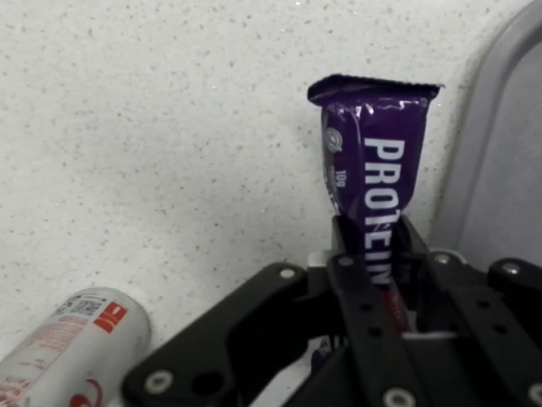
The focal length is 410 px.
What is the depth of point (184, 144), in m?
0.233
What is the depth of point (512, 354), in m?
0.079
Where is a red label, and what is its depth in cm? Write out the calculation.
Location: (115, 311)
Edge pixels: (101, 328), (120, 305)
Size in pixels = √((120 − 101)² + (328 − 305)²) = 30 px
True size ≈ 1.8 cm
Depth = focal length × true size / size in pixels = 410 × 1.8 / 30 = 24.6 cm
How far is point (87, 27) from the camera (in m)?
0.218
